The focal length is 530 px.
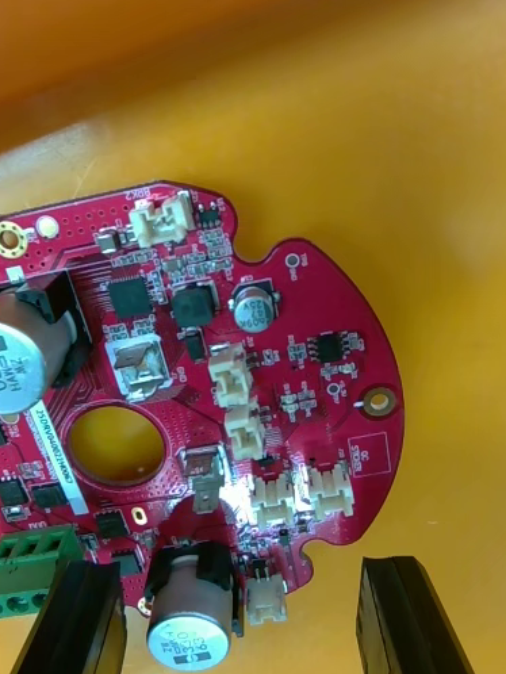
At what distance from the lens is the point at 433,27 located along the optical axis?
91 millimetres

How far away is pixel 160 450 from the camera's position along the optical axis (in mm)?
111

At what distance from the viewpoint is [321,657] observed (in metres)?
0.145

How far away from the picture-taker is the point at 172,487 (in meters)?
0.111

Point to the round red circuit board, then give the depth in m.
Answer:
[180, 380], 0.103 m

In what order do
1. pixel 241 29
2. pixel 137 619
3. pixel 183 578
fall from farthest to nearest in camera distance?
pixel 137 619
pixel 183 578
pixel 241 29

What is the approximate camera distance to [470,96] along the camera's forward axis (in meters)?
0.096

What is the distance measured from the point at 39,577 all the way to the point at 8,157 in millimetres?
78

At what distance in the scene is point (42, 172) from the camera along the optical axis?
0.296ft

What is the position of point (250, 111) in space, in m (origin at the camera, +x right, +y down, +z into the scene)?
(0.000, -0.039, 0.091)

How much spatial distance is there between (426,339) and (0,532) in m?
0.099

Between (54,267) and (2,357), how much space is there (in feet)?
0.062

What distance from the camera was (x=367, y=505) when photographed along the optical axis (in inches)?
4.70

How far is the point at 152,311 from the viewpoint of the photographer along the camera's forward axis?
0.098 m

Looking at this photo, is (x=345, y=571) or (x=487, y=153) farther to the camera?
(x=345, y=571)

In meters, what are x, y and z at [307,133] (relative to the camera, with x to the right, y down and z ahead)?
(0.010, -0.036, 0.094)

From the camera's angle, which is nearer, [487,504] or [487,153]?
[487,153]
